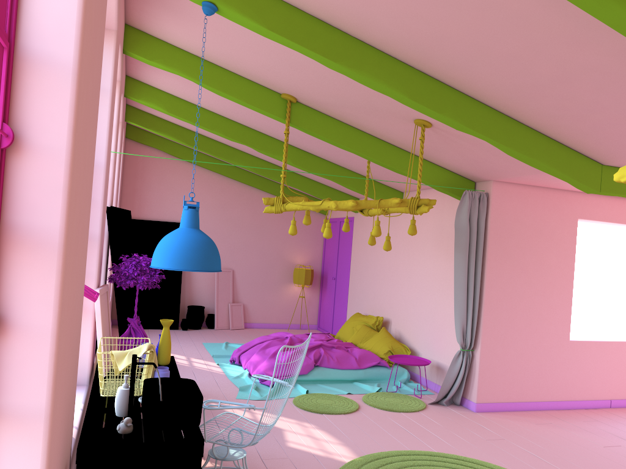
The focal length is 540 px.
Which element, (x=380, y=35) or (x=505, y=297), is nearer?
(x=380, y=35)

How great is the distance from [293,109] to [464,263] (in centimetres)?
285

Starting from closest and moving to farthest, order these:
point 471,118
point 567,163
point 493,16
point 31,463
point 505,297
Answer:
point 31,463
point 493,16
point 471,118
point 567,163
point 505,297

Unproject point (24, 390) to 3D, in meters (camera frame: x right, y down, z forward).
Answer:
(-0.96, 0.50, 1.79)

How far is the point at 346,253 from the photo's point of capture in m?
11.2

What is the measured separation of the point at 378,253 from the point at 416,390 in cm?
285

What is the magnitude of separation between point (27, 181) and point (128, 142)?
391 inches

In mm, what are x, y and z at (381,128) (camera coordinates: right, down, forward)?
(800, -1306, 6305)

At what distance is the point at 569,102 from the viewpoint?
169 inches

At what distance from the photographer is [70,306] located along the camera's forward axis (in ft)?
7.09

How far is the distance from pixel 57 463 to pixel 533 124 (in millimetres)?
4496

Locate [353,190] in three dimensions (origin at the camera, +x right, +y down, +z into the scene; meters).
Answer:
(0.66, -0.82, 8.83)

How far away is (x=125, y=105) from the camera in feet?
28.4

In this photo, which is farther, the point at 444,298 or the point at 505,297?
the point at 444,298

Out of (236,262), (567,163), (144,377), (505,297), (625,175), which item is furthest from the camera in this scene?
(236,262)

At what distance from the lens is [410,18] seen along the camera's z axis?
12.6 feet

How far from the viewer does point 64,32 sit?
5.95 ft

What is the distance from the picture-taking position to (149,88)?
7.72 m

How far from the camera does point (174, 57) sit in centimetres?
588

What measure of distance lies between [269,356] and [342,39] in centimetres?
480

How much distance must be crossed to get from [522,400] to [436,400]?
3.73 ft

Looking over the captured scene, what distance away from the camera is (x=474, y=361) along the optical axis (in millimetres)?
6922

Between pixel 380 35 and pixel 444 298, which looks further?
pixel 444 298
